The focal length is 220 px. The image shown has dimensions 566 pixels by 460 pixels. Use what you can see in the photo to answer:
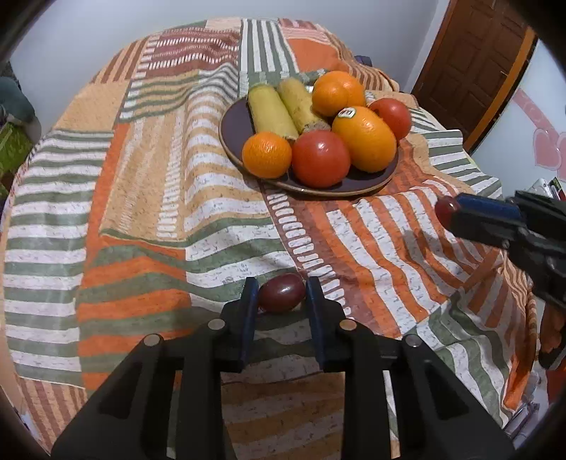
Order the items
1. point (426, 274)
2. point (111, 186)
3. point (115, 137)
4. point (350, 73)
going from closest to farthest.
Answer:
point (426, 274) < point (111, 186) < point (115, 137) < point (350, 73)

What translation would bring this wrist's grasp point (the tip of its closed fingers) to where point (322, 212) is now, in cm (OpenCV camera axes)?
(3.0, -4.7, 3.5)

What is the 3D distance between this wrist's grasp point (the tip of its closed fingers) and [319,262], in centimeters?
2.7

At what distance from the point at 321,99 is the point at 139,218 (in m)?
0.184

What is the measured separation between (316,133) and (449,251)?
152 mm

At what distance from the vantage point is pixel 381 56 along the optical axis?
4.049 ft

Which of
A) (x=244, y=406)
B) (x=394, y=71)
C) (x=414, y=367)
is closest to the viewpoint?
(x=414, y=367)

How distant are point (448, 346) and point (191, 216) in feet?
0.684

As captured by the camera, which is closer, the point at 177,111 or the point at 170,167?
the point at 170,167

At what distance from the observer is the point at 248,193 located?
6.61 inches

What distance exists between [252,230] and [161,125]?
19.9 centimetres

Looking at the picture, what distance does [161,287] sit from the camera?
109 millimetres

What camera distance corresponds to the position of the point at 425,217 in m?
0.159

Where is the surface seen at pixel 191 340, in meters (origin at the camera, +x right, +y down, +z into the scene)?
(-0.033, 0.040, 0.066)

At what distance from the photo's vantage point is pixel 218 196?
0.148 metres

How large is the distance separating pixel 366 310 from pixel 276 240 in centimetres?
7.4

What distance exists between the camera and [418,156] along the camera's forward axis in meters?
0.219

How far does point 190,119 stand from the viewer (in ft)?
0.621

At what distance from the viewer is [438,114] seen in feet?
4.727

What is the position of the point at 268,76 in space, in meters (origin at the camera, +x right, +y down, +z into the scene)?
(-0.025, -0.253, 0.296)

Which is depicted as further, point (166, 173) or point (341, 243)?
point (166, 173)

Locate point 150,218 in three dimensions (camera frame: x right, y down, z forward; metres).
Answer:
(-0.109, -0.008, 0.154)

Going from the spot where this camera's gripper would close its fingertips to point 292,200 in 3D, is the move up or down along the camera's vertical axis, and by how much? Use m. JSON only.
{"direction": "up", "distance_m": 0.057}

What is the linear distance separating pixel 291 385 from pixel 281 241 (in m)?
0.090

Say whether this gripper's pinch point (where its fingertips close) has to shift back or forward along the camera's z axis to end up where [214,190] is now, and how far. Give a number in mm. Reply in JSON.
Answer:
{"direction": "forward", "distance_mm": 19}

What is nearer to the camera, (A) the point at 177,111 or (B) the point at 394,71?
(A) the point at 177,111

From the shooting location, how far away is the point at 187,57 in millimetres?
255
